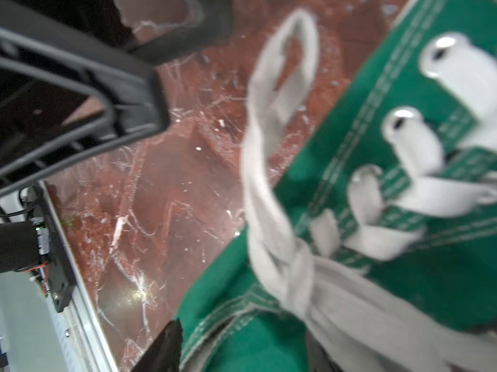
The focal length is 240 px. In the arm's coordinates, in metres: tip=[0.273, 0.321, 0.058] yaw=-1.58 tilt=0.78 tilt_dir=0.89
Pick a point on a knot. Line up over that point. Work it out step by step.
Knot: at (292, 272)
Where the gripper would land: (258, 317)
Error right in the image ≈ 0.031 m
Error up in the image ≈ 0.033 m
Image right, in the arm's axes = (cos(yaw), sin(yaw)) = (cos(-1.58), sin(-1.58)) = (-0.009, -1.000)
Image up, in the arm's axes = (-sin(yaw), cos(yaw)) = (1.000, -0.009)
Move = error right · image right + error up · image up = 0.031 · (-0.009, -1.000) + 0.033 · (1.000, -0.009) = (0.033, -0.031) m
Goal = tip + move = (0.273, 0.321) + (0.033, -0.031) = (0.306, 0.290) m
Length of the move = √(0.033² + (-0.031)²) = 0.045 m
Lined up already (within 0.02 m)? 0.045 ≥ 0.02, so no
